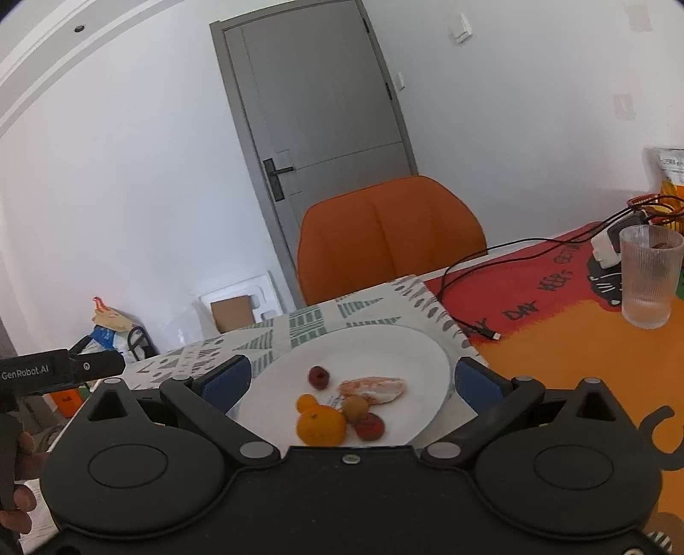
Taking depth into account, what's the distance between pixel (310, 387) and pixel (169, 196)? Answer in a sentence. I get 1.64 m.
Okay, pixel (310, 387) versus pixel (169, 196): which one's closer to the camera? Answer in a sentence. It looks like pixel (310, 387) is nearer.
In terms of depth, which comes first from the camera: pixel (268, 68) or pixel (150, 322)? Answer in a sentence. That would be pixel (268, 68).
